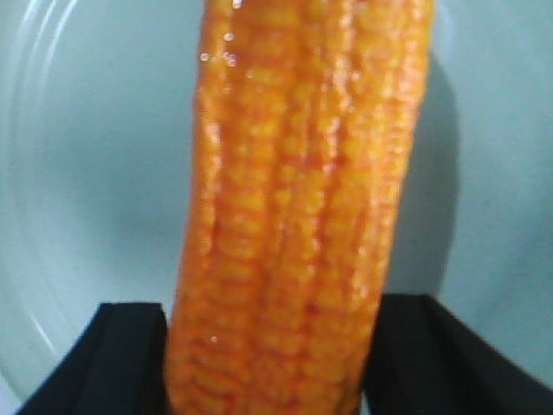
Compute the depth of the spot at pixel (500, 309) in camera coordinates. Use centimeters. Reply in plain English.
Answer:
The camera is 14.8cm from the spot at pixel (500, 309).
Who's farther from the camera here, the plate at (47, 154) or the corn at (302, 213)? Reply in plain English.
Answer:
The plate, it's more distant.
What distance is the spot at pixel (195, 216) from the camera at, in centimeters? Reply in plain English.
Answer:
10.2cm, roughly.
